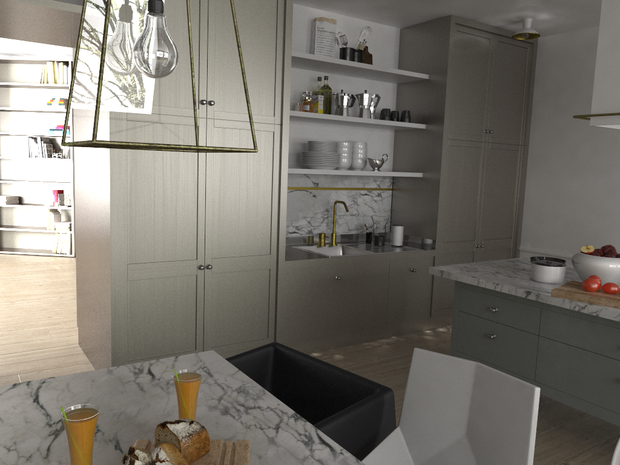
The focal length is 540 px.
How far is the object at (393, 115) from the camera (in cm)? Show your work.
Opposite edges: (380, 114), (410, 116)
Physical size ≈ 23.6 cm
Apparent size = √((410 − 380)² + (116 − 114)²) = 30 px
Depth = focal length × physical size / apparent size = 540 × 23.6 / 30 = 424.8 cm
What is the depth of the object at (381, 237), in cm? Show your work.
Opposite edges: (365, 230), (403, 230)
Physical size ≈ 29.6 cm
Apparent size = 403 − 365 = 38 px
Depth = focal length × physical size / apparent size = 540 × 29.6 / 38 = 420.6 cm
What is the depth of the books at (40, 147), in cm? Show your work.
Opposite edges: (39, 136), (40, 157)
Physical size ≈ 26.3 cm
Apparent size = √((40 − 39)² + (157 − 136)²) = 21 px
Depth = focal length × physical size / apparent size = 540 × 26.3 / 21 = 676.3 cm
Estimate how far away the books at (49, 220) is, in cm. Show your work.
Opposite edges: (49, 209), (49, 230)
Physical size ≈ 26.7 cm
Apparent size = 230 − 209 = 21 px
Depth = focal length × physical size / apparent size = 540 × 26.7 / 21 = 686.6 cm
